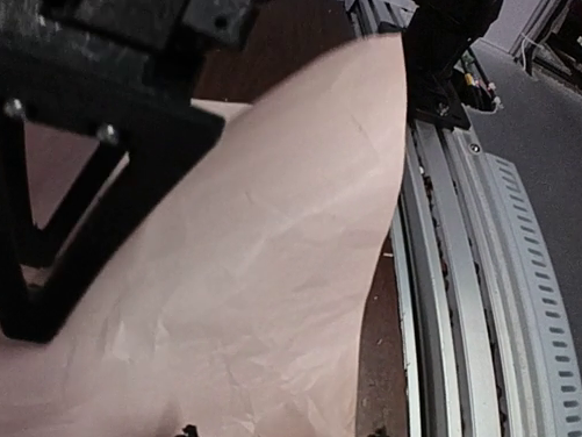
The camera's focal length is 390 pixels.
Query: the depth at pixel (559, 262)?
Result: 0.277 m.
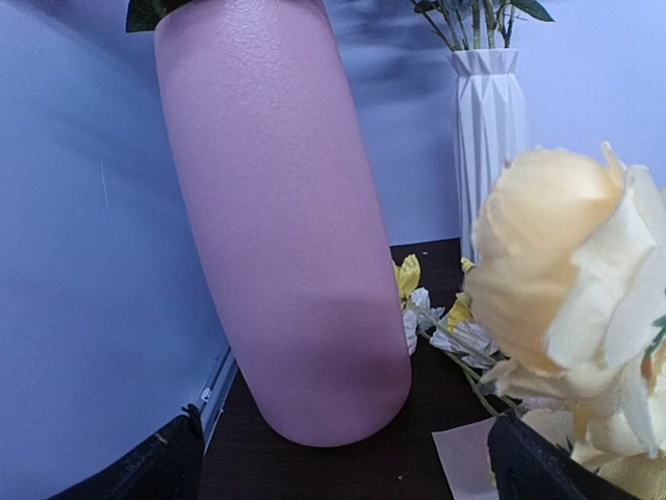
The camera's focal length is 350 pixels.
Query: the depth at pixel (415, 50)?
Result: 0.369 m.
